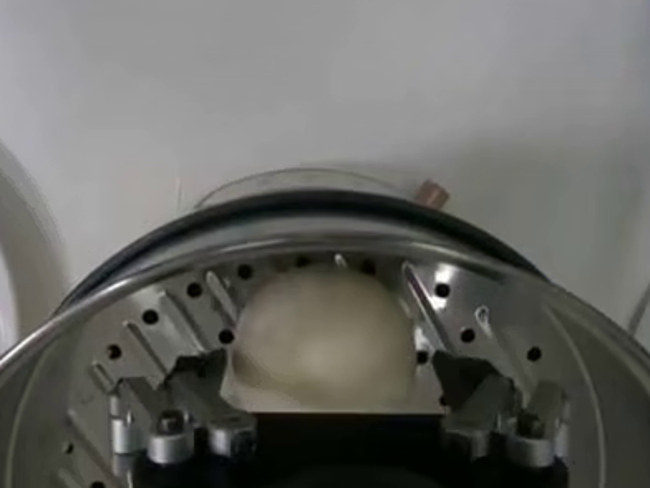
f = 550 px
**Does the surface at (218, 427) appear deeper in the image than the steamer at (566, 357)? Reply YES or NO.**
NO.

